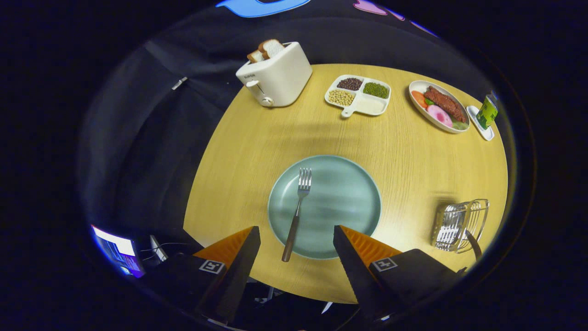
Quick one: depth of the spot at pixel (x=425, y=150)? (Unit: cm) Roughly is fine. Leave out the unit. 23
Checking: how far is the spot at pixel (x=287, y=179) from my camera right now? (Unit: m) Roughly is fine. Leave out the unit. 0.30
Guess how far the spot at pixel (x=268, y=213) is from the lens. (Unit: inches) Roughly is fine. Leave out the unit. 11
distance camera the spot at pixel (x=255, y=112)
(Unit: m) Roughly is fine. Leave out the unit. 0.45
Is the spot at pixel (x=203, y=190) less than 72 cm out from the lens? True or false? True
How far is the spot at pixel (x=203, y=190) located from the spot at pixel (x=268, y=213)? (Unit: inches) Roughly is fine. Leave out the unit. 11
